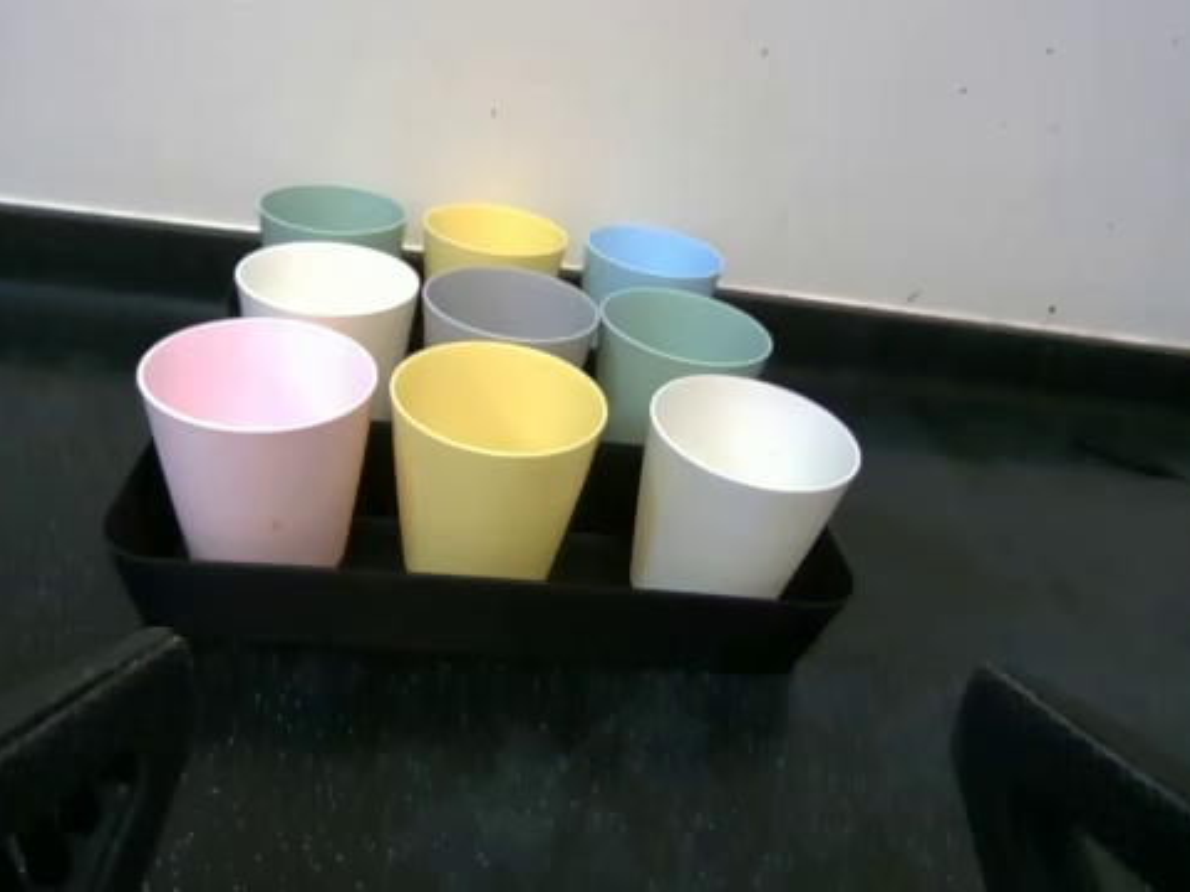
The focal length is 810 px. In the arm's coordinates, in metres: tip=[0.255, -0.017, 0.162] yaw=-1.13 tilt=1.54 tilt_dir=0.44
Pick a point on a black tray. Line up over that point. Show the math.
Black tray: at (477, 610)
Where the gripper would land: below the picture
Gap right in the picture ≈ -0.013 m
Gap up in the picture ≈ 0.140 m
Picture right, in the arm's axes = (cos(yaw), sin(yaw)) = (cos(-1.13), sin(-1.13)) = (0.427, -0.904)
Picture up, in the arm's axes = (-sin(yaw), cos(yaw)) = (0.904, 0.427)
Move = gap right · picture right + gap up · picture up = -0.013 · (0.427, -0.904) + 0.140 · (0.904, 0.427) = (0.121, 0.072) m
Goal = tip + move = (0.255, -0.017) + (0.121, 0.072) = (0.376, 0.055) m
Distance to move = √(0.121² + 0.072²) = 0.141 m
Lined up already (within 0.02 m)? 0.141 ≥ 0.02, so no
